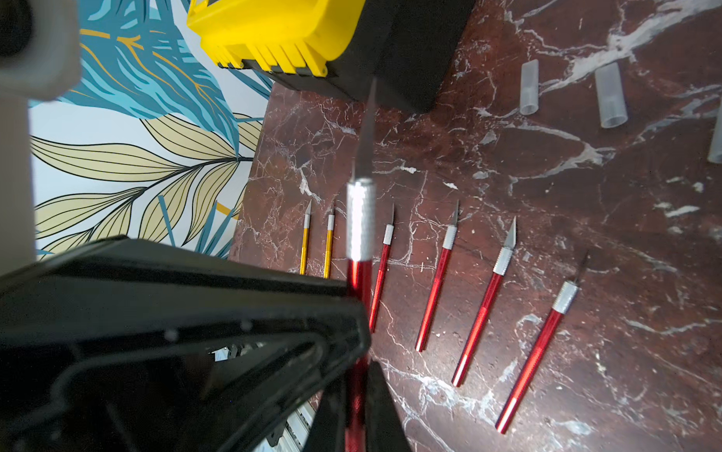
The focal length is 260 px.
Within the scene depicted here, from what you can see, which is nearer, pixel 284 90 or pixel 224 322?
pixel 224 322

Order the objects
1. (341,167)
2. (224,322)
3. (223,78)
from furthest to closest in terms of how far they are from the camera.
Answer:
1. (223,78)
2. (341,167)
3. (224,322)

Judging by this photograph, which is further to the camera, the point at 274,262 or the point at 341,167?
the point at 274,262

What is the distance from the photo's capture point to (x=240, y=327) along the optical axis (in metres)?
0.06

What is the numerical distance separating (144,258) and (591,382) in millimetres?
248

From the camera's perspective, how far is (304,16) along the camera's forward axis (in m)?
0.17

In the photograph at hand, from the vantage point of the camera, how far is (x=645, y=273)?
165 mm

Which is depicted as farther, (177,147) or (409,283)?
(177,147)

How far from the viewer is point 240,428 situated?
0.07 meters

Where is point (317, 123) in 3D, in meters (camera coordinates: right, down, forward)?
(-0.071, -0.156, 0.426)

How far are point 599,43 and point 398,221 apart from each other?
0.20 metres

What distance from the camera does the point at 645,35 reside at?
0.588 ft

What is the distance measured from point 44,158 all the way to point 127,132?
0.390ft

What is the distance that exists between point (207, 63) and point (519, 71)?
0.57 meters

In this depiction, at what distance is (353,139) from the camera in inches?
14.21

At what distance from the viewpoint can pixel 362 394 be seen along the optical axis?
0.270ft

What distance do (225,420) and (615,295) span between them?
0.733 feet

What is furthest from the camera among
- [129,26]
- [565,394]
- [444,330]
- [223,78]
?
[223,78]

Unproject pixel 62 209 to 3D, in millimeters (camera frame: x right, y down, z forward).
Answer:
(-519, -27, 440)

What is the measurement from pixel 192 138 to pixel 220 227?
19.5cm

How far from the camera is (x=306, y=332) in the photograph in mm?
70

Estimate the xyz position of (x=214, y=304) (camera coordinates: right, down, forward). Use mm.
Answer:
(-35, 17, 62)

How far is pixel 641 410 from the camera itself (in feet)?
0.52
